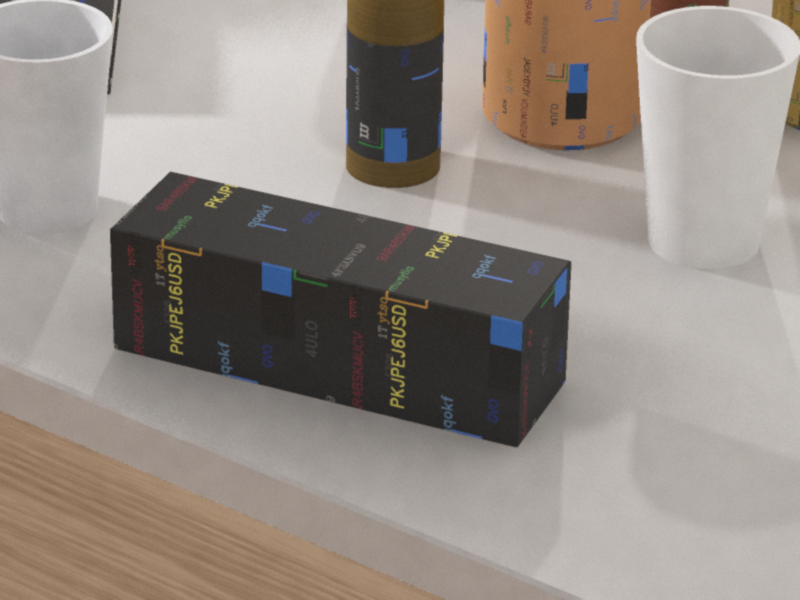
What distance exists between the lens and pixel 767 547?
4.475 ft

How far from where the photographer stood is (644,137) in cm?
155.3

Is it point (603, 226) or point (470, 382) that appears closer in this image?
point (470, 382)

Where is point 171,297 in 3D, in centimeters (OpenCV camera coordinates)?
(-10.5, -0.1, 146.5)

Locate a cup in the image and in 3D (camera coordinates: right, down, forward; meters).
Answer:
(51, 113), at (-0.169, -0.090, 1.545)

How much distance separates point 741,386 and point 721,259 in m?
0.108

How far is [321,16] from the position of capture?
1.806 meters

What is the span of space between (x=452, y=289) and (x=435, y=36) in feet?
0.734

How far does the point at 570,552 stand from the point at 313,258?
18.6 cm

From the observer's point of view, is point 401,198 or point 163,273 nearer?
point 163,273

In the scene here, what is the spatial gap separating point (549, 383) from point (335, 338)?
100 mm

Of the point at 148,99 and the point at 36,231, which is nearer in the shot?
the point at 36,231

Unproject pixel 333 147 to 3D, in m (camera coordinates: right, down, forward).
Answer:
(-0.035, -0.080, 1.670)

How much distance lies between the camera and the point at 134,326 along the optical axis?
1.482m

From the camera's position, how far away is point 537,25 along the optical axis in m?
1.632

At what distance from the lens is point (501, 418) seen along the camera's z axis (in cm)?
142.2

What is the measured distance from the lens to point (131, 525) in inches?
112.21

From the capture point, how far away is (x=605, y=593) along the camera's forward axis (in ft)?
4.375
